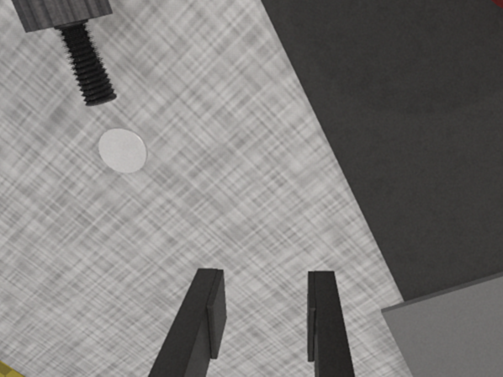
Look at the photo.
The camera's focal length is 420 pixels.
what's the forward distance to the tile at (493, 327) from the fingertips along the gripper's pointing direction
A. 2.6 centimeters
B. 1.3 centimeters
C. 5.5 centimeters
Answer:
C
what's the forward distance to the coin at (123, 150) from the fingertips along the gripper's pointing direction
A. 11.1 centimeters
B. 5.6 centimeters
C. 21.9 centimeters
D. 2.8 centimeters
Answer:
B
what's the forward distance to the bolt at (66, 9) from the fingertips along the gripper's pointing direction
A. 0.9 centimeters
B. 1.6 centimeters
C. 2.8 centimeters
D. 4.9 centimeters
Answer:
C
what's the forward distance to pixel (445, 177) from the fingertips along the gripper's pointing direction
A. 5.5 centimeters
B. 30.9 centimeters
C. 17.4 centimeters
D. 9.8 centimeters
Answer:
A
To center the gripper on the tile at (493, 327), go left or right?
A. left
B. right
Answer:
B
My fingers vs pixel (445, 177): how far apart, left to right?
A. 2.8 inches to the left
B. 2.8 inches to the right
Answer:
B
